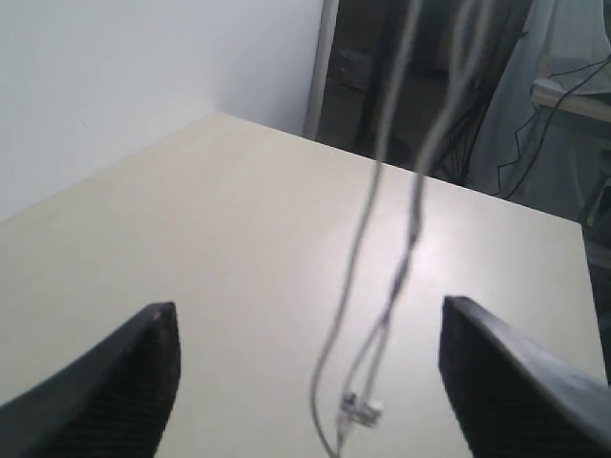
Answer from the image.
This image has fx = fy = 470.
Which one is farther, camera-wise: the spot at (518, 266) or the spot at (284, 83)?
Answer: spot at (284, 83)
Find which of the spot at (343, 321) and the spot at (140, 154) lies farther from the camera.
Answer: spot at (140, 154)
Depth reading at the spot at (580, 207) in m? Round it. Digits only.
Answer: 1.87
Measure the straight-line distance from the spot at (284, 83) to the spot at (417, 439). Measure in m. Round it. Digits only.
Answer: 0.95
